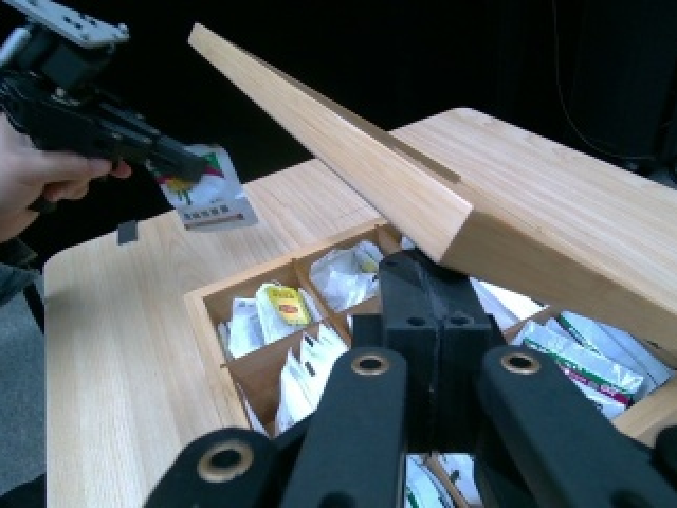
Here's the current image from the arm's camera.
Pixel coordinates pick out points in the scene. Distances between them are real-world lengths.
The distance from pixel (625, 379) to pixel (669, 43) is 159 cm.
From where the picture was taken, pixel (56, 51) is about 33 cm away.
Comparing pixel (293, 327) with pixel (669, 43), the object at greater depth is pixel (669, 43).
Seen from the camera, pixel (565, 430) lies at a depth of 5 cm.
